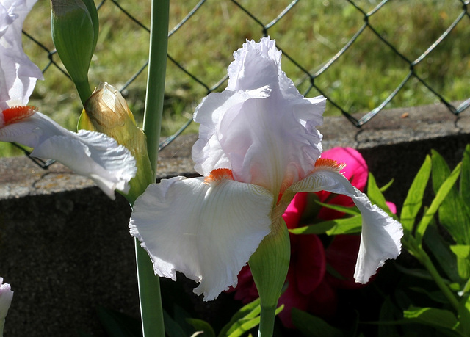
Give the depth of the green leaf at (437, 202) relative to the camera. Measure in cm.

65 centimeters

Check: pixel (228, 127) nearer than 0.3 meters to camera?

nope

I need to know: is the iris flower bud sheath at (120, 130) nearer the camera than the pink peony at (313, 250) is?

yep

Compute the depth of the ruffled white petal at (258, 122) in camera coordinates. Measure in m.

0.45 meters

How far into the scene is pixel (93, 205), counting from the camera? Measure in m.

0.70 meters

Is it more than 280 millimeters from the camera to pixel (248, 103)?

yep

